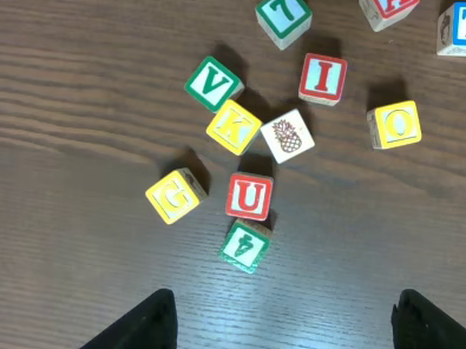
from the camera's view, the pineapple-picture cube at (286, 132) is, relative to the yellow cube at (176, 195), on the right.
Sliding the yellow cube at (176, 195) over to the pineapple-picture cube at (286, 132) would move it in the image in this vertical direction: up.
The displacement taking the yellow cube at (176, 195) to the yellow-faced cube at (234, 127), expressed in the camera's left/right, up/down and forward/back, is 4.3 cm right, 4.8 cm up and 0.5 cm back.
